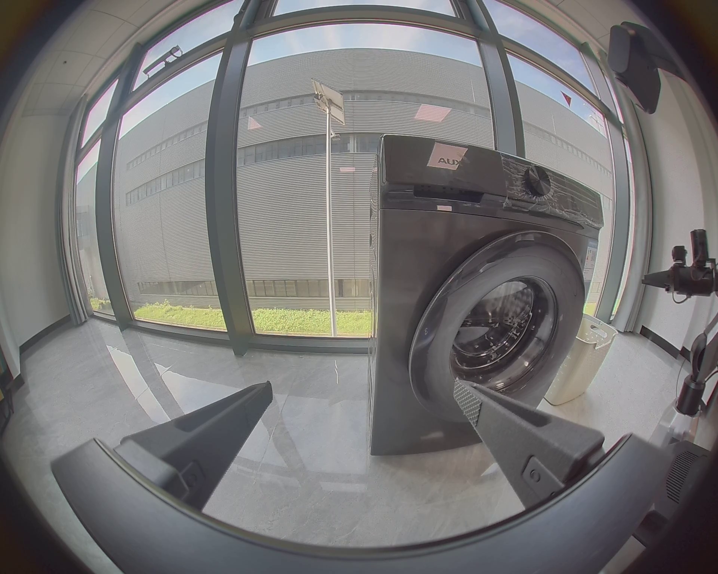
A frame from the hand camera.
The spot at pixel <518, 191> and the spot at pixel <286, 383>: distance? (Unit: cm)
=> Roughly 104.0 centimeters
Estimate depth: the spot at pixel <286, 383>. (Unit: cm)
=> Roughly 82.0 centimeters
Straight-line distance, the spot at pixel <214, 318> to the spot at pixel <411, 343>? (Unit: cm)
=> Roughly 129.5 centimeters
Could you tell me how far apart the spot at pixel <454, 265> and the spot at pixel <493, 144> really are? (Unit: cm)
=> Roughly 101.1 centimeters
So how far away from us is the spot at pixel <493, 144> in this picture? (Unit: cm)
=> Roughly 75.6 centimeters
